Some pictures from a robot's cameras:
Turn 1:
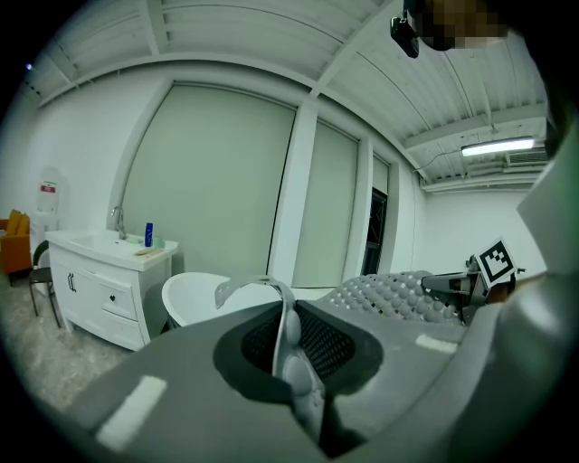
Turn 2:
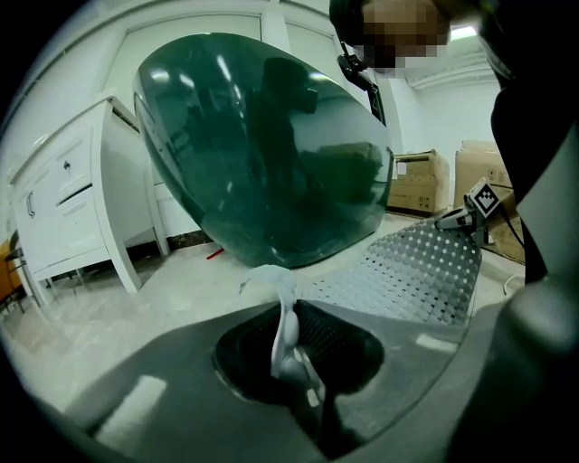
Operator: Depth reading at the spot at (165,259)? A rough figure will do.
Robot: 547mm
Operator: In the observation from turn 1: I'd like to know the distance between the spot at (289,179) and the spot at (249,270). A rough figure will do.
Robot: 878mm
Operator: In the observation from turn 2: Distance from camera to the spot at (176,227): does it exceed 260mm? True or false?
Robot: true
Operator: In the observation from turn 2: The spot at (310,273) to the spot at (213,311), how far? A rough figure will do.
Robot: 287mm
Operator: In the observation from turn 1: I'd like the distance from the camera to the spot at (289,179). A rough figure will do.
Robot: 1122mm
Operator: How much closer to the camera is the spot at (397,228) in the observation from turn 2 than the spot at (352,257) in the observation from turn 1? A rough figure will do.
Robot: 774mm
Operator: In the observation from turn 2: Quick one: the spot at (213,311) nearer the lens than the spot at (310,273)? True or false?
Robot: true
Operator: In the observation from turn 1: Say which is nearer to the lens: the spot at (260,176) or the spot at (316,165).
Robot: the spot at (260,176)
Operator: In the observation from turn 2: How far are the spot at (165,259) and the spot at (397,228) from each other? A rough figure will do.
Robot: 1323mm
